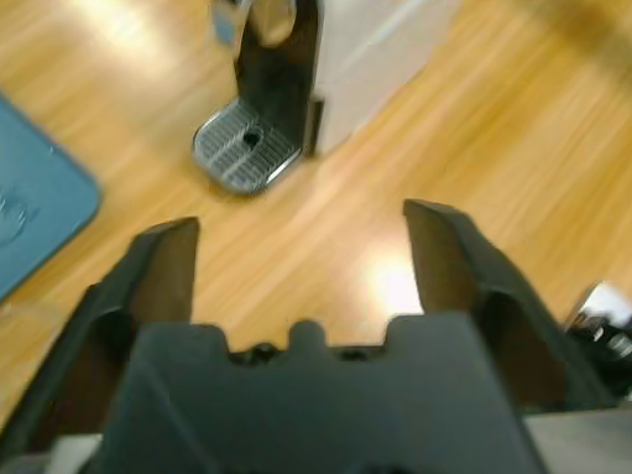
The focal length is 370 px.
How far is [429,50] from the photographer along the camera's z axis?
0.378 meters

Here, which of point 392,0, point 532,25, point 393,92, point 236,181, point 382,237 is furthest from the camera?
point 532,25

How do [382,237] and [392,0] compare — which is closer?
[392,0]

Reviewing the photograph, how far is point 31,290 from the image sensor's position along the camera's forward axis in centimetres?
30.0

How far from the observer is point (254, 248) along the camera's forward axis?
33.5cm

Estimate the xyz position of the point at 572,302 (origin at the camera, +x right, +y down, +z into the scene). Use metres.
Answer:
(0.239, 0.062, 0.354)

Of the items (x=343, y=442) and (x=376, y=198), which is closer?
(x=343, y=442)

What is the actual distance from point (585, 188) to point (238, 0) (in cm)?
38.3

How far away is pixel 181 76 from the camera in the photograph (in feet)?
1.242

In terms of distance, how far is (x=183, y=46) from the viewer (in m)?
0.390

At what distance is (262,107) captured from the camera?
1.076 feet

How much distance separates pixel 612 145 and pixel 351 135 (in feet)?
0.944

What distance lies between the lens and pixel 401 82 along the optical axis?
15.26 inches

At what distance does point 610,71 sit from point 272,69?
1.393ft

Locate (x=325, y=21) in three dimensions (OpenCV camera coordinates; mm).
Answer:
(5, -116, 202)

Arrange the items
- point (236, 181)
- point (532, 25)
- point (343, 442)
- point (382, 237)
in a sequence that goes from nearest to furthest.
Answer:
point (343, 442) < point (236, 181) < point (382, 237) < point (532, 25)

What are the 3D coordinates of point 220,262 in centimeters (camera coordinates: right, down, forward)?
(-8.6, 2.4, 32.7)

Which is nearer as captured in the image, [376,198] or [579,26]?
[376,198]

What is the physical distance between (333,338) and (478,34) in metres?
0.387

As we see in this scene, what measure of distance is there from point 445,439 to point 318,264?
29.5 centimetres

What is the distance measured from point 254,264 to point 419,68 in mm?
274

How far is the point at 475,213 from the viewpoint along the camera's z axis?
0.371m

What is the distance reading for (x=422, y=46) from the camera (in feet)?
1.149
